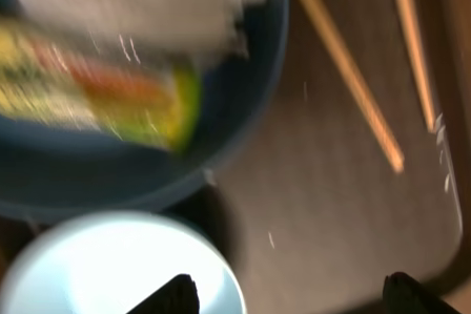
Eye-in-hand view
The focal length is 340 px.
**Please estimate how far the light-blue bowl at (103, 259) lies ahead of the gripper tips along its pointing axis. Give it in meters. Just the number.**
0.079

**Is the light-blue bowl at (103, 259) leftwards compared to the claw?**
Yes

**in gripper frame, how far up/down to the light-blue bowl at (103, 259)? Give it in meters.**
0.058 down

